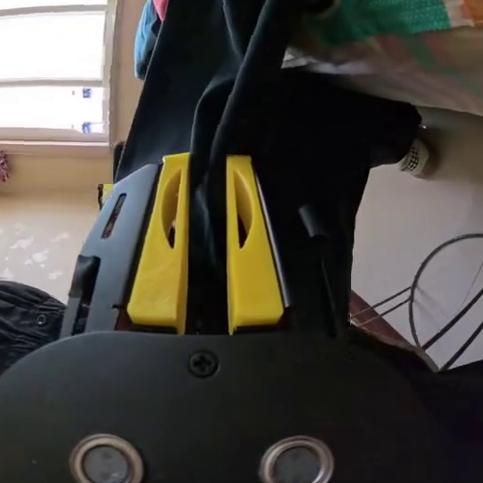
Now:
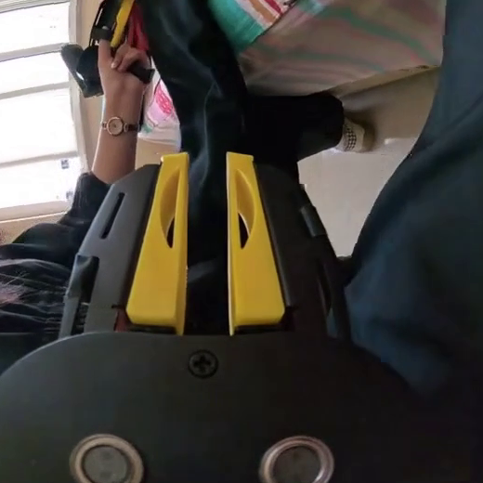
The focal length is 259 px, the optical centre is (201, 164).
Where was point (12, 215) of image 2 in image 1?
[23, 137]
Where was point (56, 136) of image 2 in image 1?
[82, 61]
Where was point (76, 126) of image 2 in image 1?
[106, 55]
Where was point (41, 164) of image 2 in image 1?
[61, 89]
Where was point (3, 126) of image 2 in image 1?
[28, 42]
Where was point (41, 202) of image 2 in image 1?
[55, 128]
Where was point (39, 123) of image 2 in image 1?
[67, 43]
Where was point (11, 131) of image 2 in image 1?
[36, 48]
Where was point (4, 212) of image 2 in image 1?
[15, 132]
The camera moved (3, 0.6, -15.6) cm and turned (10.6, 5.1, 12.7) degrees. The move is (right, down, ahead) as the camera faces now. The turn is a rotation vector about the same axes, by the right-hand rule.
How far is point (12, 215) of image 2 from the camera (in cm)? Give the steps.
Match in image 1: (23, 137)
Lens distortion: too large to triangulate
Depth by eye ≈ 149.7 cm
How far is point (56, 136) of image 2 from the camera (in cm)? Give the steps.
Match in image 1: (82, 61)
Lens distortion: too large to triangulate
Depth by eye ≈ 162.1 cm
